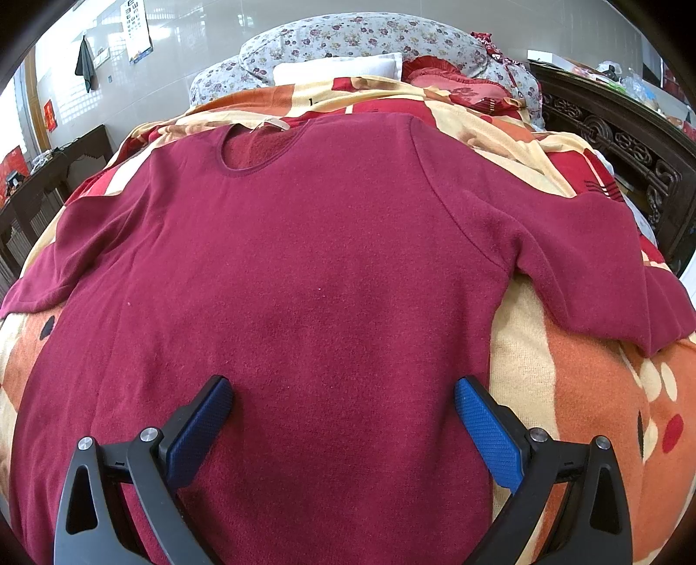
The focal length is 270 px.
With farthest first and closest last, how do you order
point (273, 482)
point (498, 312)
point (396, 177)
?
point (396, 177) > point (498, 312) > point (273, 482)

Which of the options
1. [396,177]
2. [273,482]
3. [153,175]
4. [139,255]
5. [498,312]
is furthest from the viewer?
[153,175]

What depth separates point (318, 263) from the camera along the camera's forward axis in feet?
0.462

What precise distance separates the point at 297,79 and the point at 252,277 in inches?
32.46

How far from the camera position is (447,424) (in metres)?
0.095

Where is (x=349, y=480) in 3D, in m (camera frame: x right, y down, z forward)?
(0.002, 0.067, 0.082)

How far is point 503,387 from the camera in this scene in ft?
0.343

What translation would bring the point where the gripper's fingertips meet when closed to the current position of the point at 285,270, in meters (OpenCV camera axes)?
(-0.033, -0.052, 0.013)

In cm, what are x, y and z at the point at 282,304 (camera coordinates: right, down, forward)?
(-3.0, 0.2, 13.1)

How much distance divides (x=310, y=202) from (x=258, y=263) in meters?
0.055

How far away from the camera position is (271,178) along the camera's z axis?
19.5cm

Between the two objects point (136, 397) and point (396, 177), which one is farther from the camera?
point (396, 177)

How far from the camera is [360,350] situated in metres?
0.113

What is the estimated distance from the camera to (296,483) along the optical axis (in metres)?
0.083

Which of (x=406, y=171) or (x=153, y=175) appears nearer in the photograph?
(x=406, y=171)

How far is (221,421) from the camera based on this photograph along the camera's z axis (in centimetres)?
9.2

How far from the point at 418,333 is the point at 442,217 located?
0.239 ft

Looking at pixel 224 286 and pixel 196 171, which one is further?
pixel 196 171

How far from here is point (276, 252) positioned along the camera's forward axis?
0.496 feet

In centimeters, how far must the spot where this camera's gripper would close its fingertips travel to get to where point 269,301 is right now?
5.3

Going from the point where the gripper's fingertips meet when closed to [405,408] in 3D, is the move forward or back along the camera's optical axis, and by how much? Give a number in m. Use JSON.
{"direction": "back", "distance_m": 0.033}

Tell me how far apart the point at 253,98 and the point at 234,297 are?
20.20 inches

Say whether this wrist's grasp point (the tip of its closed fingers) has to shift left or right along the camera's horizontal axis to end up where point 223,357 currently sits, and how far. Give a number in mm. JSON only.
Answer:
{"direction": "left", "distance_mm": 59}

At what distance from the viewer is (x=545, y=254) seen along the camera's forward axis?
12.4cm

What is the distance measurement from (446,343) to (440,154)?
5.66 inches

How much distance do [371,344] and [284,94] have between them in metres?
0.543

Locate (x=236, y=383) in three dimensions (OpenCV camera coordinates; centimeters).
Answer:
(-4.8, 3.8, 10.8)
